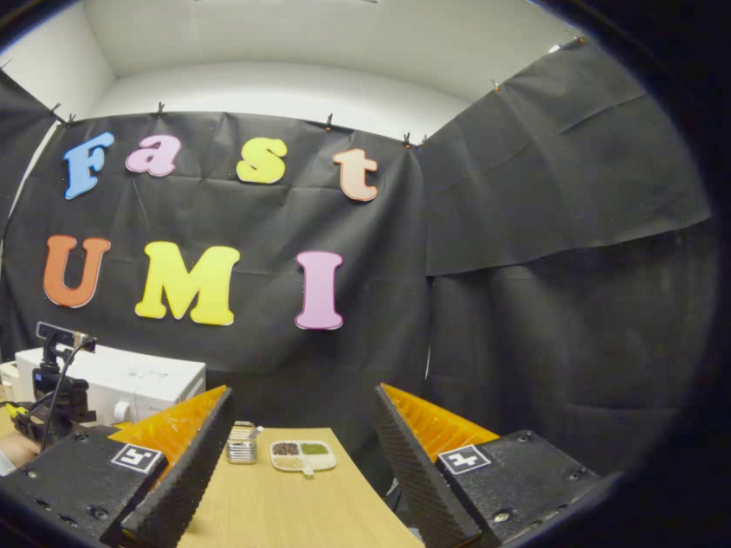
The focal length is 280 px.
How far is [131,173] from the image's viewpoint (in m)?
0.738

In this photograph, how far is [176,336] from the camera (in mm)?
729

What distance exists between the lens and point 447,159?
3.237 feet

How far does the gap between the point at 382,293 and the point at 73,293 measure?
3.800 ft

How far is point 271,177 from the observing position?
953 mm

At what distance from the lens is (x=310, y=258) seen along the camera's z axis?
0.937 meters

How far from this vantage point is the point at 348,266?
966 mm

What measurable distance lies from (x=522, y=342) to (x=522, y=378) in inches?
4.25

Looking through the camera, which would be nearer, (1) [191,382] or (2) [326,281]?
(1) [191,382]

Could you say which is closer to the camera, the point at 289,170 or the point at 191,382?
the point at 191,382

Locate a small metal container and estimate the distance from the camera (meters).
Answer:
[241,444], 0.492 meters

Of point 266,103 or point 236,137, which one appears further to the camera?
point 266,103

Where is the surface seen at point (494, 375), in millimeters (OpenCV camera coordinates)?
(388, 315, 686)

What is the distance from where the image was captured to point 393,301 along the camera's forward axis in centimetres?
99.8

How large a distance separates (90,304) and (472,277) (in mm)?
1310

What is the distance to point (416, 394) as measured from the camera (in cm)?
94.8

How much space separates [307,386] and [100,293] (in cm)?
83.3

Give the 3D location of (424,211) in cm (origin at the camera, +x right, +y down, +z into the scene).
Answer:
(25.5, -28.7, 110.8)
